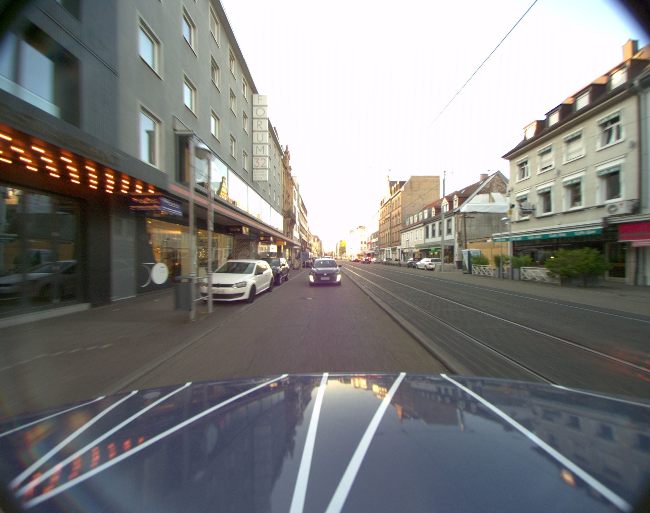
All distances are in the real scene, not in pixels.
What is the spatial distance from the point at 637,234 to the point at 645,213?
2.01m

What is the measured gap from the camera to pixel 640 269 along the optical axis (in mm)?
11802

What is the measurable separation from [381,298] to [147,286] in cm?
867

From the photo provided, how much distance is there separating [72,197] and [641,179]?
2388 cm

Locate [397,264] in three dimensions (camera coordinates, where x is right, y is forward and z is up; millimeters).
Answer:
(12424, 39569, -931)

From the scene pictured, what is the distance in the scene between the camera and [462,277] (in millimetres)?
18264

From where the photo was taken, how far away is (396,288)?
36.1ft

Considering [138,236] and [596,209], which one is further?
[596,209]

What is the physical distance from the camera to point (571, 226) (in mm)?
13785

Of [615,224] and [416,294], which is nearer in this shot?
[416,294]

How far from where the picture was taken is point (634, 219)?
35.7ft

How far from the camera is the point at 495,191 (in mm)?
28850

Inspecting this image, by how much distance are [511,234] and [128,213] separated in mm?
23771

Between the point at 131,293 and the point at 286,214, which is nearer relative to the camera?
the point at 131,293

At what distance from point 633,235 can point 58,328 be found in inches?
866

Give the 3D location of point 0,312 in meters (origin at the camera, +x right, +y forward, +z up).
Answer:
(-9.83, 6.88, -1.61)

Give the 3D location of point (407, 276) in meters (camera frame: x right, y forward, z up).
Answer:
(6.31, 17.69, -1.33)

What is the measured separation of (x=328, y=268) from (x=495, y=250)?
736 inches

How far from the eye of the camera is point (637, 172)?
12033mm

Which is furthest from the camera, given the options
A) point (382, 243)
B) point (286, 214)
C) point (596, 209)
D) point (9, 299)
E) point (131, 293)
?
point (382, 243)

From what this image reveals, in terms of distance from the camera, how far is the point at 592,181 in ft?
46.3

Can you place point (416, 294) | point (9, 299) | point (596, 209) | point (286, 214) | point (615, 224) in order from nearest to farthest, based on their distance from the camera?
point (9, 299), point (416, 294), point (615, 224), point (596, 209), point (286, 214)

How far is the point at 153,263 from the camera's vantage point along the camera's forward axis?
8569 millimetres
